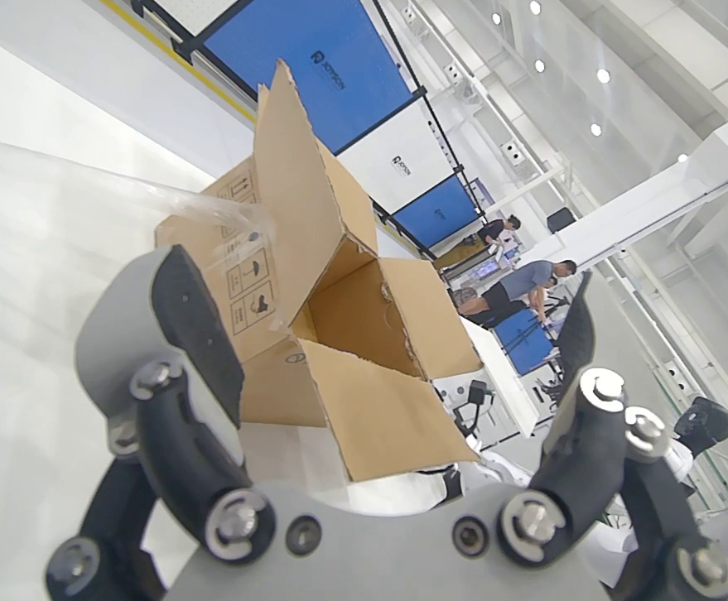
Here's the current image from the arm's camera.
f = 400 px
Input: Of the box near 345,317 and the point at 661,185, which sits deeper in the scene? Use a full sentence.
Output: Of the box near 345,317 and the point at 661,185, the camera is farther from the point at 661,185.
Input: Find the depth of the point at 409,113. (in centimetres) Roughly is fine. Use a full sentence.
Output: From the viewpoint of this photo, the point at 409,113 is 330 centimetres away.
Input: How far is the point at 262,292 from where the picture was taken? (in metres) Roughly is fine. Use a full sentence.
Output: The range from the camera to the point at 262,292 is 0.34 metres.
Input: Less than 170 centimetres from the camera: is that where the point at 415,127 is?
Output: no
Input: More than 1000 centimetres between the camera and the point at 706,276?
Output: no
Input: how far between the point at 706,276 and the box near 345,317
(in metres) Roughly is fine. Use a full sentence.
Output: The distance from the point at 706,276 to the box near 345,317 is 7.60 metres.
